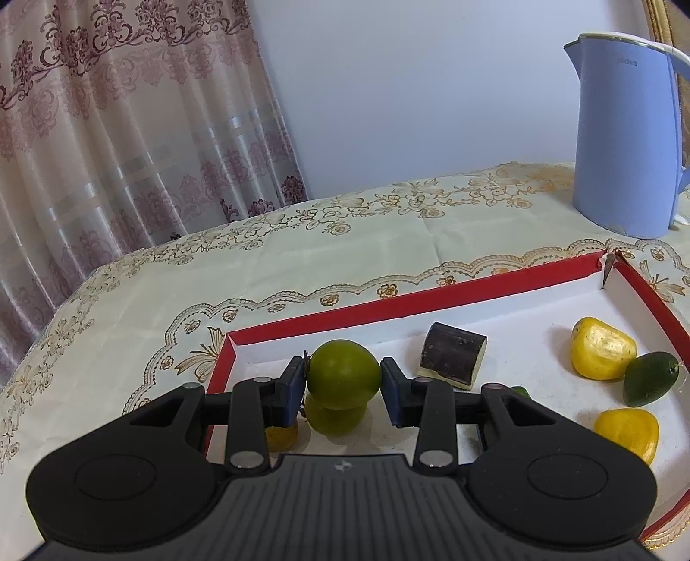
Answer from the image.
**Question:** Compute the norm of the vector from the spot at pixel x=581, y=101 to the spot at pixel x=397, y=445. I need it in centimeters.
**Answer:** 40.4

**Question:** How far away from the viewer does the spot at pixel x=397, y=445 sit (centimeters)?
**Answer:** 16.6

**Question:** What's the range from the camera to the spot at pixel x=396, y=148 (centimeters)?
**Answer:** 103.6

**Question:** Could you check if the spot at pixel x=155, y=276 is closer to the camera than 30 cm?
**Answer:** no

